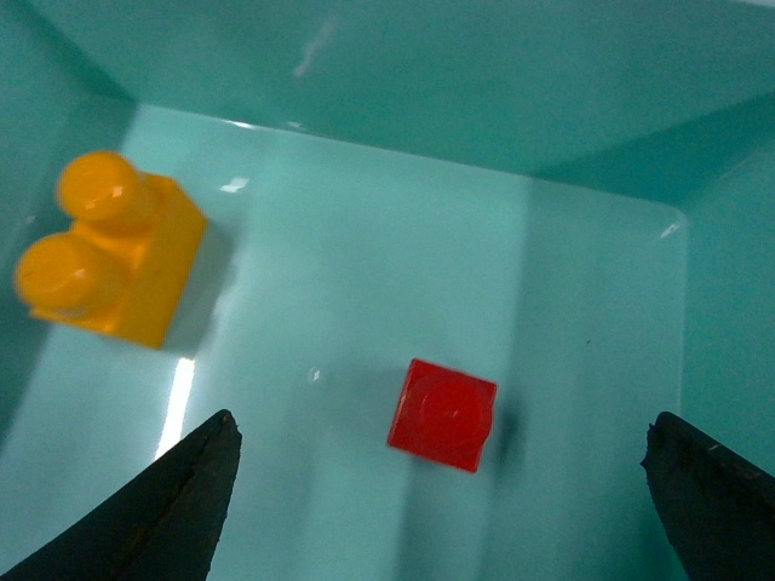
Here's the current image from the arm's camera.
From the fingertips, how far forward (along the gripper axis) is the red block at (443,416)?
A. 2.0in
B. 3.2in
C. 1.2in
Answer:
C. 1.2in
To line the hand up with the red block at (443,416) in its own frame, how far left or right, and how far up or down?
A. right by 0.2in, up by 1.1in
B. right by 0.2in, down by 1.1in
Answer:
B. right by 0.2in, down by 1.1in
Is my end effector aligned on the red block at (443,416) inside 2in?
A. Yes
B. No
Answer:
A. Yes
